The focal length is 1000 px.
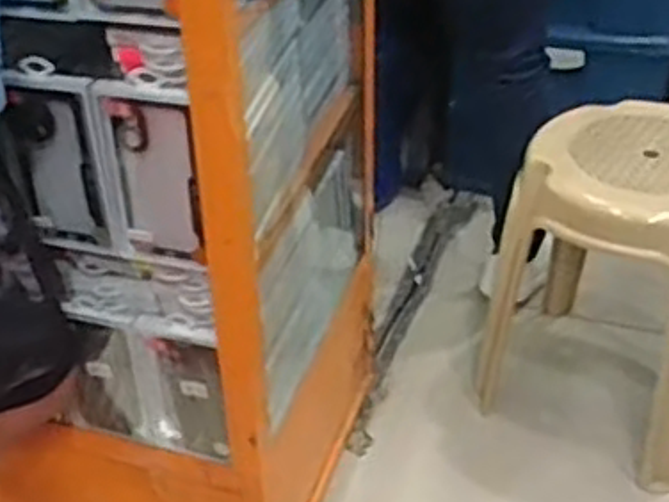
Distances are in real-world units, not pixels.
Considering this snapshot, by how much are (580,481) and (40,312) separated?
0.92 meters

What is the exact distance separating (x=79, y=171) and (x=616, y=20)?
1267mm

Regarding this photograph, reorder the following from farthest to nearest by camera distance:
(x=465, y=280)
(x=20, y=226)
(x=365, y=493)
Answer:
1. (x=465, y=280)
2. (x=365, y=493)
3. (x=20, y=226)

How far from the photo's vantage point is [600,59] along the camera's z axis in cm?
193.5

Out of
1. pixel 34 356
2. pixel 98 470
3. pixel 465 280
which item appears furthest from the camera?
pixel 465 280

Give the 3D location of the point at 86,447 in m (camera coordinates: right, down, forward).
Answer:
(-0.310, 0.246, 1.224)

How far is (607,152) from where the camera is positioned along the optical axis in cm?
145.5

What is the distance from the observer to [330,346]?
4.795 feet

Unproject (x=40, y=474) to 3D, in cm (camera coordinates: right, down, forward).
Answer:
(-39.3, 29.9, 130.2)

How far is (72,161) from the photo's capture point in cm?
93.4

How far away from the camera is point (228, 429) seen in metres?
1.09

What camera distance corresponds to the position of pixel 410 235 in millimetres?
2002

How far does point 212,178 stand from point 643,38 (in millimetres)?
1257

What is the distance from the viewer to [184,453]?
114.6 cm

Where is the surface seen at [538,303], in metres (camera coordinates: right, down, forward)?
(0.364, 0.095, 1.870)

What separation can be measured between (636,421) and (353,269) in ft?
1.73

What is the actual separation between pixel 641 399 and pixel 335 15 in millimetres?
831

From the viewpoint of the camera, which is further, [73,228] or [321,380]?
[321,380]

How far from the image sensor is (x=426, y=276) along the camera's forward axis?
6.477ft

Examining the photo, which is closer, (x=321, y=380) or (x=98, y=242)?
(x=98, y=242)

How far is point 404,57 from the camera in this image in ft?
6.80

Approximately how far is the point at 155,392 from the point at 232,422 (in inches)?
3.58

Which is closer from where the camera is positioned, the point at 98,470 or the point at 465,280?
the point at 98,470
